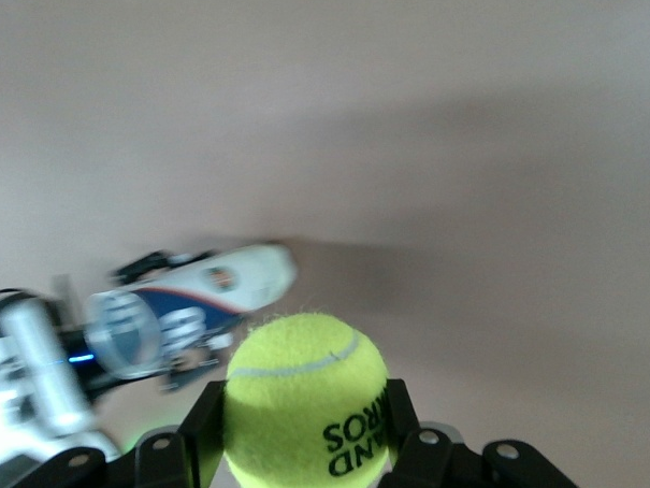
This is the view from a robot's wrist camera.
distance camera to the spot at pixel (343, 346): 0.144 m.
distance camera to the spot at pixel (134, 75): 0.530 m.
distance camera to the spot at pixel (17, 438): 0.404 m.
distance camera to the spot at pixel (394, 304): 0.440 m.
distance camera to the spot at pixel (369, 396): 0.135 m.
